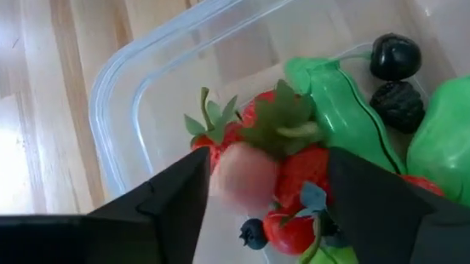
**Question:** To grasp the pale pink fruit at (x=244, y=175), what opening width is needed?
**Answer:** 2.7 centimetres

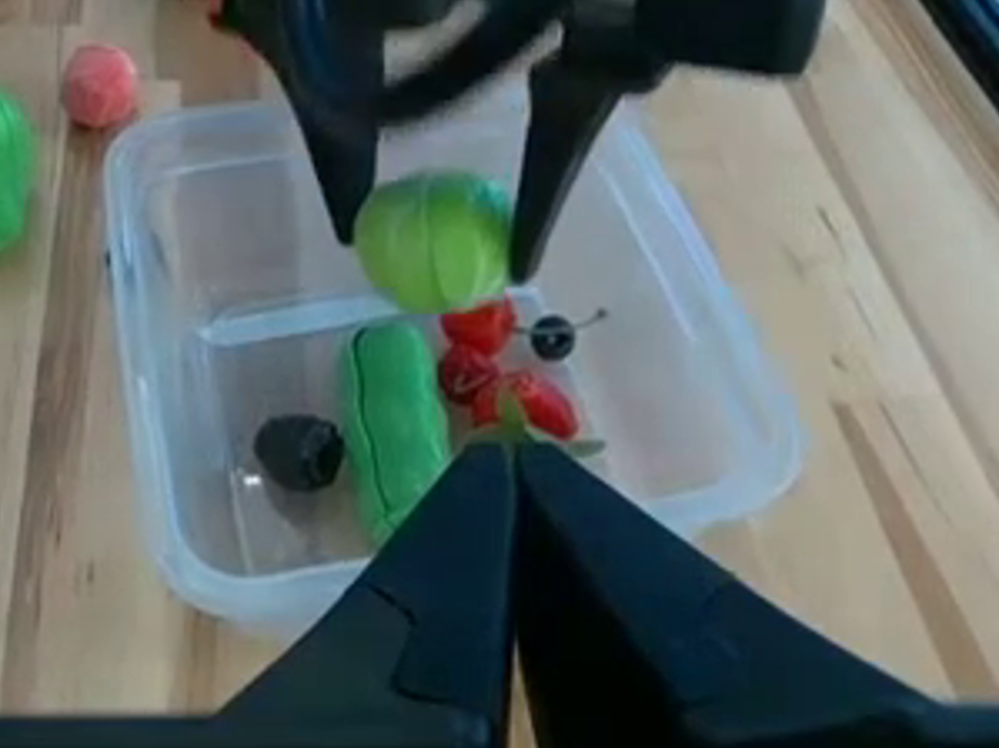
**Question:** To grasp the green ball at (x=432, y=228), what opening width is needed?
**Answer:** 4.6 centimetres

